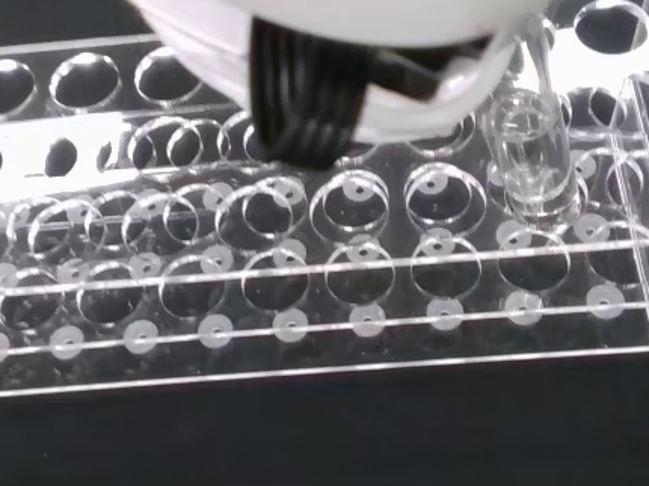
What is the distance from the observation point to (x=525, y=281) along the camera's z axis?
282mm

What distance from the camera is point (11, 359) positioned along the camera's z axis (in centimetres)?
29.2

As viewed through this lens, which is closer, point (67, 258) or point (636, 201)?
point (636, 201)

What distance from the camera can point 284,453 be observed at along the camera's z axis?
27.0 cm

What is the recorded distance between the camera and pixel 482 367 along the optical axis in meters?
0.276

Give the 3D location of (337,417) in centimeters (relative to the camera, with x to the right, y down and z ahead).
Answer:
(0.4, 5.2, 27.4)

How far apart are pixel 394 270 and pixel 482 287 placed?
0.027 metres

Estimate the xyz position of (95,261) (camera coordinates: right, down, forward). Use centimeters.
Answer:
(-7.3, 0.6, 29.3)

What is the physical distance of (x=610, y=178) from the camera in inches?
10.87

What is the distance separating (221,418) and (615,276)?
0.126m

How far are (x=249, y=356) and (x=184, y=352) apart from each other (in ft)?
0.068

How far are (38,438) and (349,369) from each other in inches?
3.81

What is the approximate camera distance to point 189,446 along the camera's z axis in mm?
274

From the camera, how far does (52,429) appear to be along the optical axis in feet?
0.922

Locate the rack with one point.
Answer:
(276, 264)

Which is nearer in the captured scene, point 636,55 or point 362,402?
point 636,55

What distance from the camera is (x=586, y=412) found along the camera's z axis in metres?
0.267
